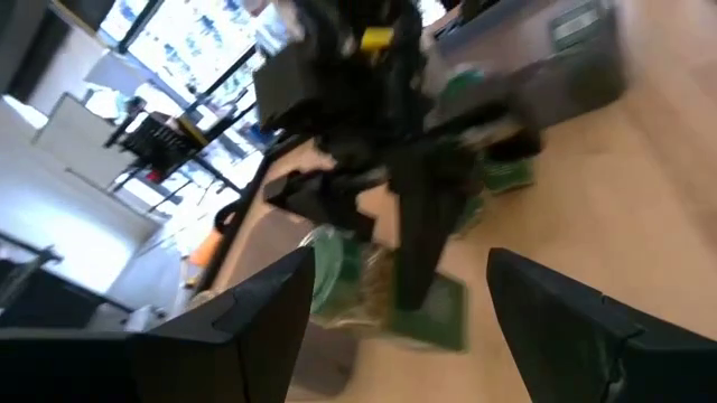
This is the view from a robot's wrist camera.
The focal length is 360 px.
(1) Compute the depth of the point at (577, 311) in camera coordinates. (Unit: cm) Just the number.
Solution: 6.7
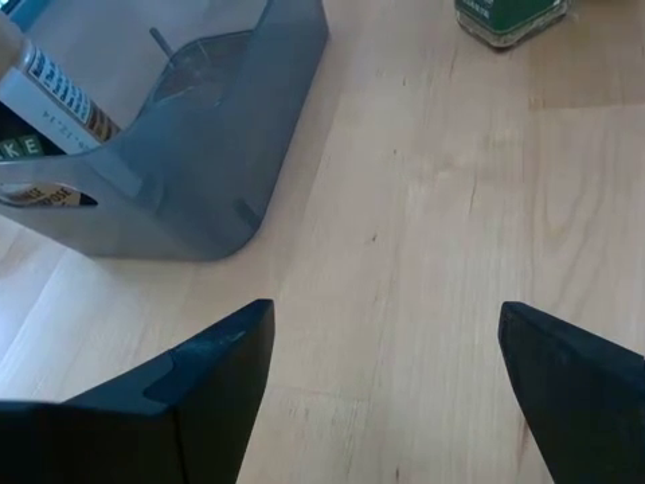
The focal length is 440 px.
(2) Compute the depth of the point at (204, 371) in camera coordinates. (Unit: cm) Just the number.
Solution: 7.2
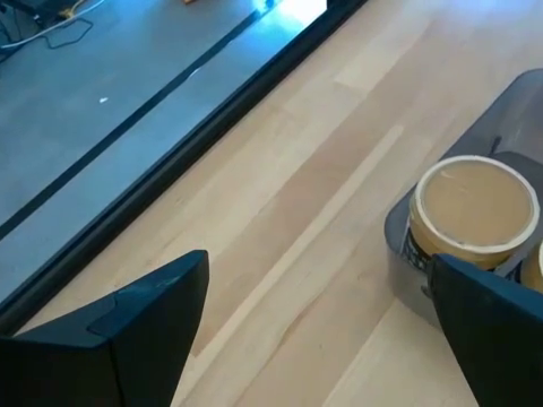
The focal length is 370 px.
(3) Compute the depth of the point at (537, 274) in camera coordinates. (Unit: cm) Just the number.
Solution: 16.1
